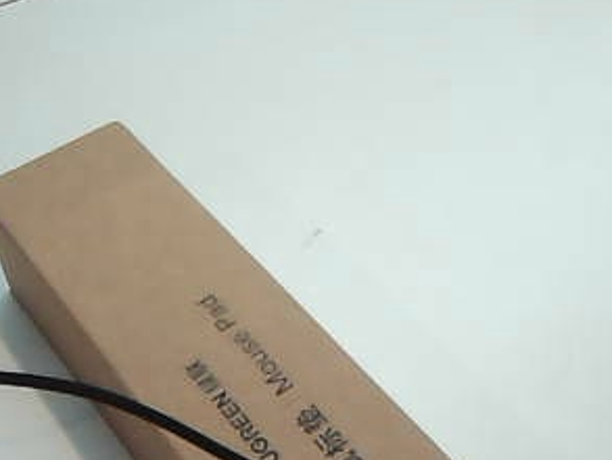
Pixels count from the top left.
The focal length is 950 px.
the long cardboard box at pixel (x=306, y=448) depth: 29.5 centimeters
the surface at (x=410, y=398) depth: 38.3 centimeters
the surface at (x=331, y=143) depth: 48.5 centimeters
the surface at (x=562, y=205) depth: 45.3 centimeters
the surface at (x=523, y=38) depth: 54.4 centimeters
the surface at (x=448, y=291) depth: 41.9 centimeters
